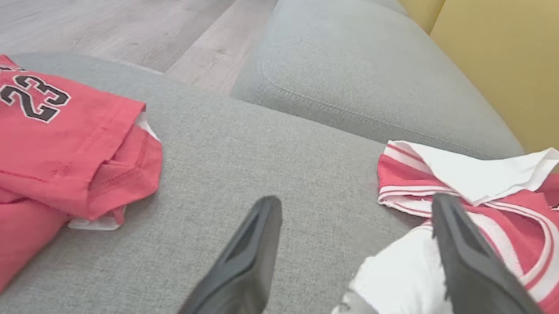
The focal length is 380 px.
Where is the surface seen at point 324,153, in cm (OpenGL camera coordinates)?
(4.5, 0.3, -37.9)

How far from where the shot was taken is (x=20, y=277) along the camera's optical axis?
0.207 m

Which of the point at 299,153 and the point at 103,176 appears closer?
the point at 103,176

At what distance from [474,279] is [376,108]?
1.859ft

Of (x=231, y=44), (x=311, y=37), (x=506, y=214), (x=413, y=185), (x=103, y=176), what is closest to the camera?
(x=103, y=176)

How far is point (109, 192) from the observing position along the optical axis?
9.33 inches

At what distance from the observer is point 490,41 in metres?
1.022

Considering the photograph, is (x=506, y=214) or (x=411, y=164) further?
(x=411, y=164)

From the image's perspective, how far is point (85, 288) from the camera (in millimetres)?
208

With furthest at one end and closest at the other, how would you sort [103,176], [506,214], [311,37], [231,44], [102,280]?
[231,44] → [311,37] → [506,214] → [103,176] → [102,280]

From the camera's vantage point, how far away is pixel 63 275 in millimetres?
212

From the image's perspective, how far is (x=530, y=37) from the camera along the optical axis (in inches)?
33.07

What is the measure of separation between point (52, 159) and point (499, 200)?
0.322m

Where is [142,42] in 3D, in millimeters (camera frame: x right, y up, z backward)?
(-455, 387, -1421)

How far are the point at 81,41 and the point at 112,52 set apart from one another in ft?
0.328

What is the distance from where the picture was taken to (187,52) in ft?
4.784

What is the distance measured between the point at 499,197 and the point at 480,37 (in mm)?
964

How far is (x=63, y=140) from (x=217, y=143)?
12.0cm

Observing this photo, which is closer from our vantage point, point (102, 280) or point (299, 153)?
point (102, 280)

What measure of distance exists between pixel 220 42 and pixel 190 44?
149mm

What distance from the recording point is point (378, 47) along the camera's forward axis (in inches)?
32.79

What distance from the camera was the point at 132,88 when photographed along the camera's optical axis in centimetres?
40.4

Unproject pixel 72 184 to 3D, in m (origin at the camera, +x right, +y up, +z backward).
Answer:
(-0.106, -0.015, -0.220)
